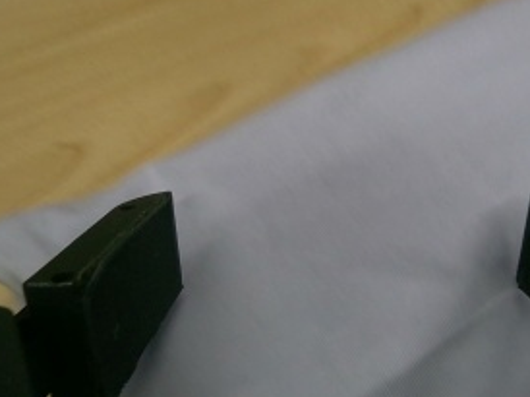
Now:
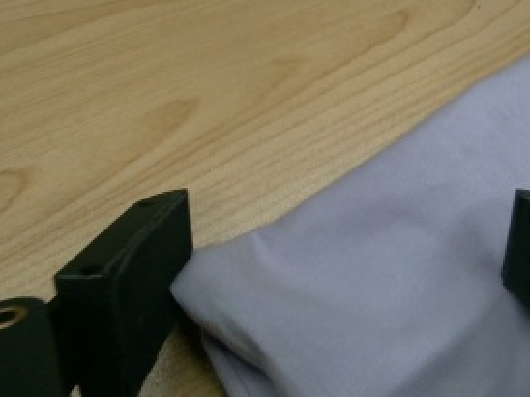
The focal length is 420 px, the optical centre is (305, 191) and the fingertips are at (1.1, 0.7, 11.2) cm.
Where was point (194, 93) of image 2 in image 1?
[227, 77]
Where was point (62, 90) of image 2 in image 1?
[109, 73]
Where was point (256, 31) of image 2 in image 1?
[282, 23]
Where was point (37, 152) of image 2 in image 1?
[90, 127]
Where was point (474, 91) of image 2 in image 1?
[490, 83]
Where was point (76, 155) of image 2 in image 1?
[124, 130]
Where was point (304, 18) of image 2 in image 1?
[326, 11]
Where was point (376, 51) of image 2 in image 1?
[391, 38]
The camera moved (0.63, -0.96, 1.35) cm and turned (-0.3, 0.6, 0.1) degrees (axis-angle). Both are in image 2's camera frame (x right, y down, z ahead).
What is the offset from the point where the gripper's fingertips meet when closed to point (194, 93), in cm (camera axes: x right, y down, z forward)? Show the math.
Same point in image 1: (227, 77)
Lens distortion: small
Corrected for the turn = (227, 77) rotated by (0.3, -0.6, -0.1) degrees = (222, 75)
Disparity in x = 222 − 194 = 28 px
Pixels from centre = 222 − 305 = -83 px
Depth = (focal length × move right − pixels from centre × move ahead) ÷ disparity = (420 × 0.63 − (-83) × 1.35) ÷ 28 = (264.6 − (-112.05)) ÷ 28 = 376.65 ÷ 28 = 13.5 cm
Right of the camera = (x − centre x) × depth ÷ focal length = (194 − 305) × 13.5 ÷ 420 = -3.6 cm
Down from the camera = (y − centre y) × depth ÷ focal length = (93 − 191) × 13.5 ÷ 420 = -3.1 cm
Offset = (right, down, depth) − fingertips = (-3.6, -3.1, 13.5) − (1.1, 0.7, 11.2) = (-4.7, -3.8, 2.3) cm
Between the fingers? no
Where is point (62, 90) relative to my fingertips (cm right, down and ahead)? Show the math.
Same point in image 1: (109, 73)
Lens distortion: small
Corrected for the turn = (109, 73) rotated by (0.3, -0.6, -0.1) degrees = (103, 70)
Disparity in x = 103 − 62 = 41 px
Pixels from centre = 103 − 305 = -202 px
Depth = (focal length × move right − pixels from centre × move ahead) ÷ disparity = (420 × 0.63 − (-202) × 1.35) ÷ 41 = (264.6 − (-272.7)) ÷ 41 = 537.3 ÷ 41 = 13.1 cm
Right of the camera = (x − centre x) × depth ÷ focal length = (62 − 305) × 13.1 ÷ 420 = -7.6 cm
Down from the camera = (y − centre y) × depth ÷ focal length = (90 − 191) × 13.1 ÷ 420 = -3.2 cm
Offset = (right, down, depth) − fingertips = (-7.6, -3.2, 13.1) − (1.1, 0.7, 11.2) = (-8.7, -3.9, 1.9) cm
Between the fingers? no
